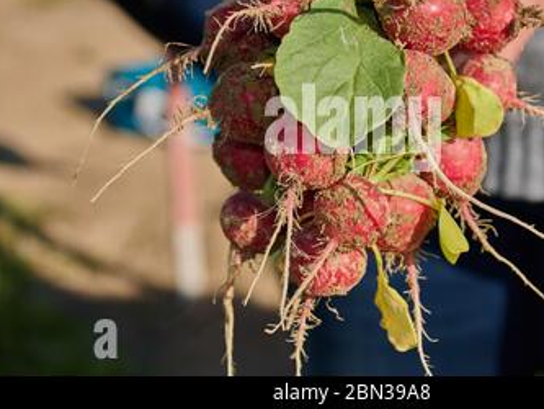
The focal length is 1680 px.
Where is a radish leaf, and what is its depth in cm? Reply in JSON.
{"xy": [394, 311], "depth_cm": 64.3}
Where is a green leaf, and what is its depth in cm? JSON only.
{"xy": [337, 72], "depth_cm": 61.5}
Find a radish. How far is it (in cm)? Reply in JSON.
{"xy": [508, 15], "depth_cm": 65.1}
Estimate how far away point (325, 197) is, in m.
0.65
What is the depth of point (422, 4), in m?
0.62
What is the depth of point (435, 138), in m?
0.64
